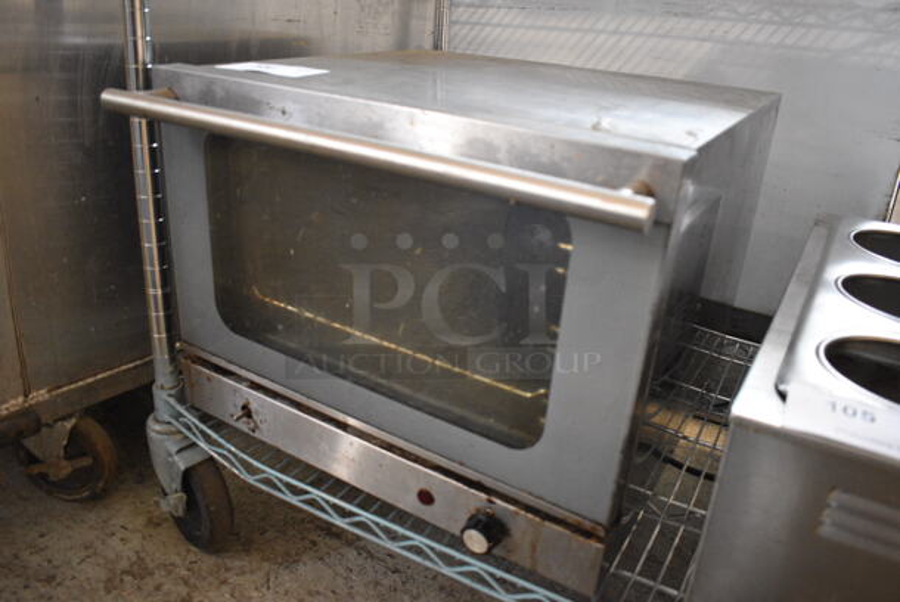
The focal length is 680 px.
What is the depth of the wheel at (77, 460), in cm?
88.4
